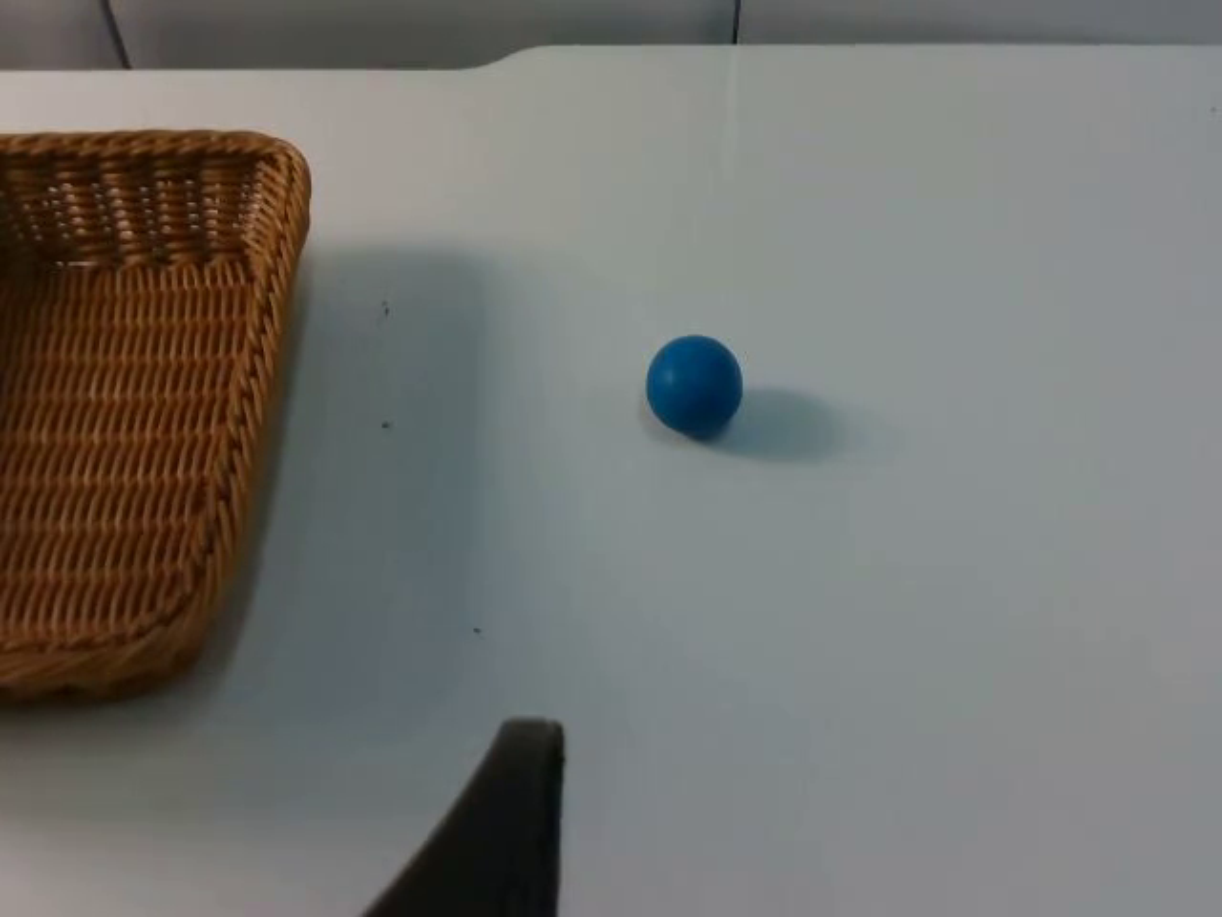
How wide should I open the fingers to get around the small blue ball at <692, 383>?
43 millimetres
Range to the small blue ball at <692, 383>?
491 millimetres
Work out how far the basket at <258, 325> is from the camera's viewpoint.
488 millimetres
